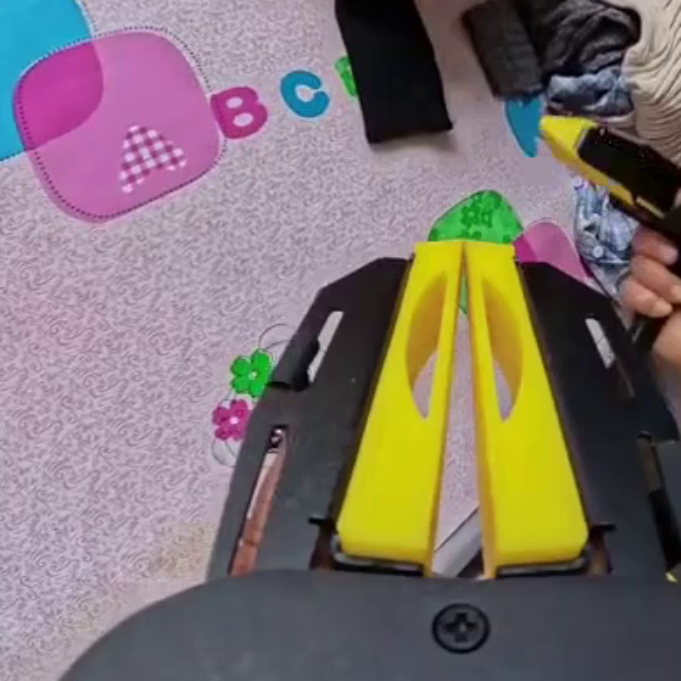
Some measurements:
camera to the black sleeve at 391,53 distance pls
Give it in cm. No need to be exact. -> ~41 cm
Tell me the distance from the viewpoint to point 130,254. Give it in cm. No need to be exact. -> ~33 cm
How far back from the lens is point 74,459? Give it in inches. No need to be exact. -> ~12 in
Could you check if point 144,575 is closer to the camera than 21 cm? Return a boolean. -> false
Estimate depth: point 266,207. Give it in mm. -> ~376 mm
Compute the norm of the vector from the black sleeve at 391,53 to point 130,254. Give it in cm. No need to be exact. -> ~30 cm
